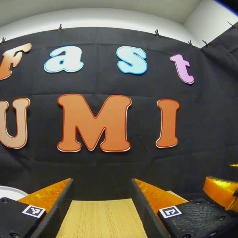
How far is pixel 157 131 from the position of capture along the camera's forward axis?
471 millimetres

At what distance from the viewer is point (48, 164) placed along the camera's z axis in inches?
16.57

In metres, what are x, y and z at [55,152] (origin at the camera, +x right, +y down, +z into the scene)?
(-0.237, 0.144, 0.423)

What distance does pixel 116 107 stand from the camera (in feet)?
1.494

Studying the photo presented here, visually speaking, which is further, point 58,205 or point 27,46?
point 27,46

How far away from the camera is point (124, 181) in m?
0.443

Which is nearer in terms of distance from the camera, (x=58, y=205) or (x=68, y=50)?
(x=58, y=205)

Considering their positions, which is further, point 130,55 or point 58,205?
point 130,55

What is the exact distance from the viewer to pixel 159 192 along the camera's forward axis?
9.4 centimetres

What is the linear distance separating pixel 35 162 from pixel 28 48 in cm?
62.2

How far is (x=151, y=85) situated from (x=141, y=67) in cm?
9.2

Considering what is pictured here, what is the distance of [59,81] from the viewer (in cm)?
43.2

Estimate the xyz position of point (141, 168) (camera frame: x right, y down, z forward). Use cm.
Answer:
(9.2, 21.7, 45.3)

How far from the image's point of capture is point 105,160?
448 millimetres

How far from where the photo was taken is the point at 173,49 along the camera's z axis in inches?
20.53

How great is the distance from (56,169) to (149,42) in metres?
0.783

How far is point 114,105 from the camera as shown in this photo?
45.5 cm

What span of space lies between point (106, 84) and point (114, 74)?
0.057 m

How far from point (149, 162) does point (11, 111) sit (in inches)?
24.49

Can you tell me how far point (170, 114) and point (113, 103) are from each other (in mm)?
234

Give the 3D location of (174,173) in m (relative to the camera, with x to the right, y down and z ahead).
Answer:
(0.252, 0.266, 0.474)
